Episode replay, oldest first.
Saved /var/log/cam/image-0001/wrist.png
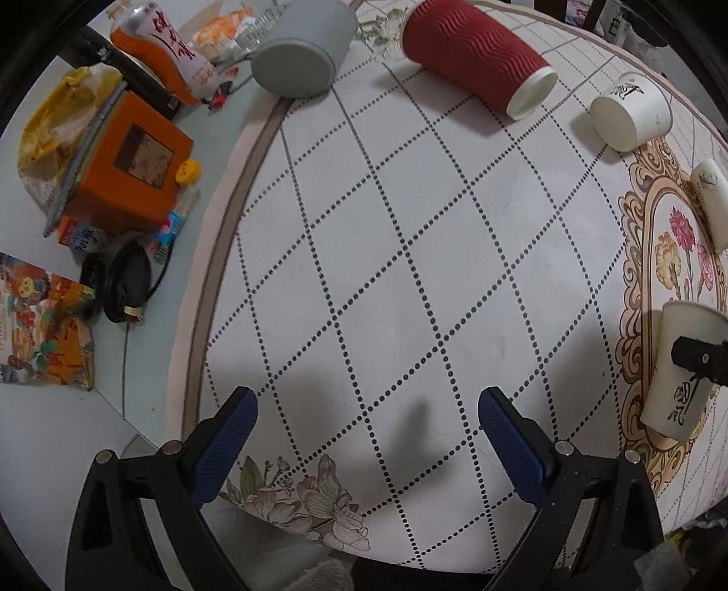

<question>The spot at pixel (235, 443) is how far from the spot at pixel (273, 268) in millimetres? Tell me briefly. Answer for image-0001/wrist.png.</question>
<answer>I'd say 128 mm.</answer>
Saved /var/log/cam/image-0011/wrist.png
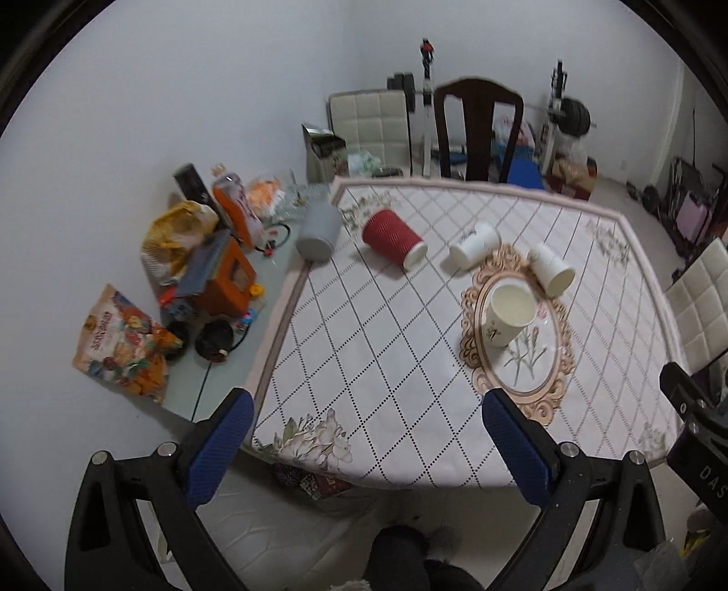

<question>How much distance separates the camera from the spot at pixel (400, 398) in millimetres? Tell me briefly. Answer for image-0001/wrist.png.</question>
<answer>The spot at pixel (400, 398) sits about 161 mm away.</answer>
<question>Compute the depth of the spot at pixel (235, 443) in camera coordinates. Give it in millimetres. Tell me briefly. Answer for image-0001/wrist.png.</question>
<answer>Depth: 87 mm.</answer>
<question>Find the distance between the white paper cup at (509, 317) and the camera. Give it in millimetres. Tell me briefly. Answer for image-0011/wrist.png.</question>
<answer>Estimated at 348 mm.</answer>
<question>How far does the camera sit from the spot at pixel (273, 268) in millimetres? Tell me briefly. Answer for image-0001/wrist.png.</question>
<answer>Roughly 187 mm from the viewpoint.</answer>
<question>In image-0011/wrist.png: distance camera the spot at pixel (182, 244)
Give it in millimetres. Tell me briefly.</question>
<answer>Roughly 453 mm.</answer>
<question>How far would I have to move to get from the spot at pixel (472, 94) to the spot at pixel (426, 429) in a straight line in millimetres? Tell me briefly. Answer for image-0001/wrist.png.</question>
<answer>It's about 261 mm.</answer>
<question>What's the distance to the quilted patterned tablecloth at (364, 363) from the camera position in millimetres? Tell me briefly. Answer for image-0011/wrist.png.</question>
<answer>It's about 431 mm away.</answer>
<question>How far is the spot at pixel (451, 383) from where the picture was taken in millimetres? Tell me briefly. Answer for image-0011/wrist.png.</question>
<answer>394 mm from the camera.</answer>
